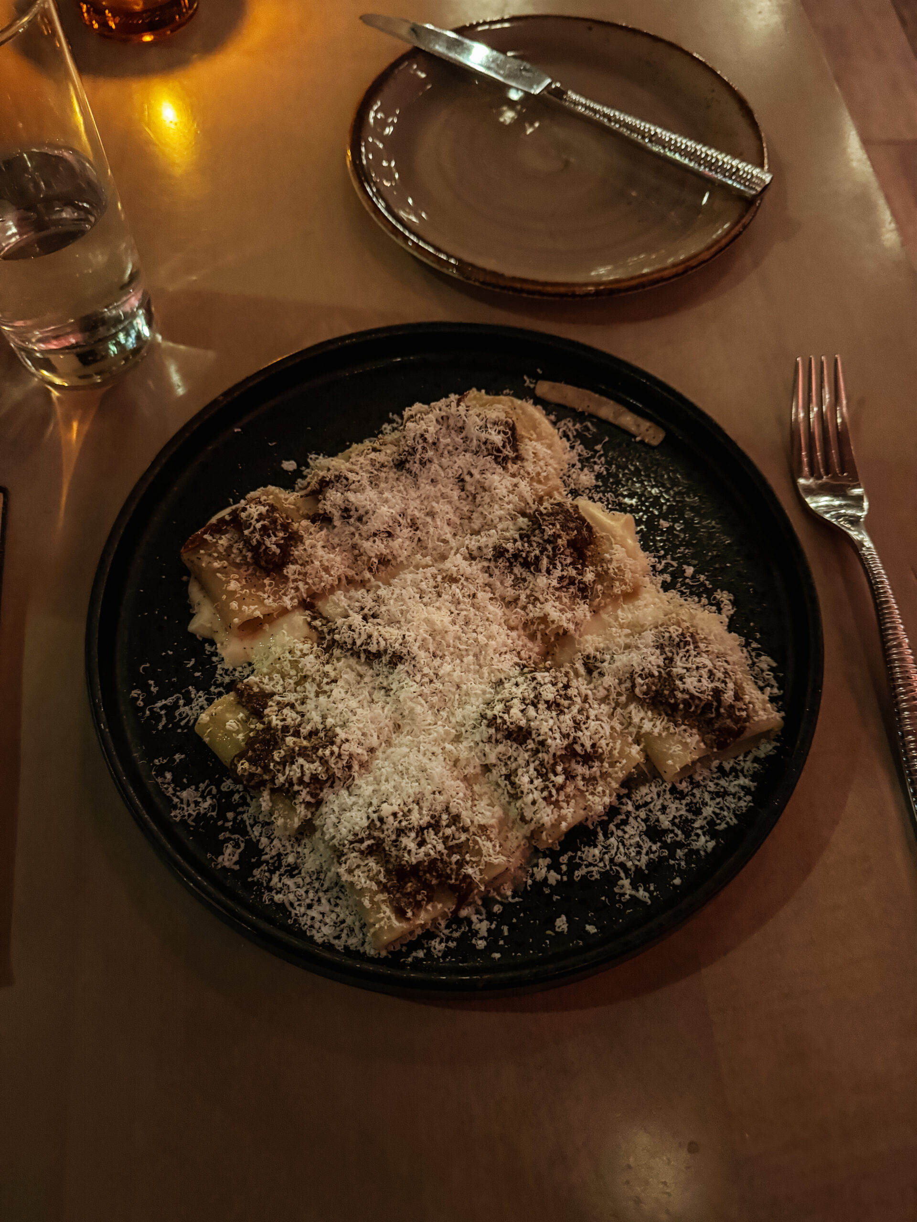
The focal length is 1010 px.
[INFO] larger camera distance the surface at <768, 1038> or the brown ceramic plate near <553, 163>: brown ceramic plate near <553, 163>
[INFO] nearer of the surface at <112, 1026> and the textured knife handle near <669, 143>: surface at <112, 1026>
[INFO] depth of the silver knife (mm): 464
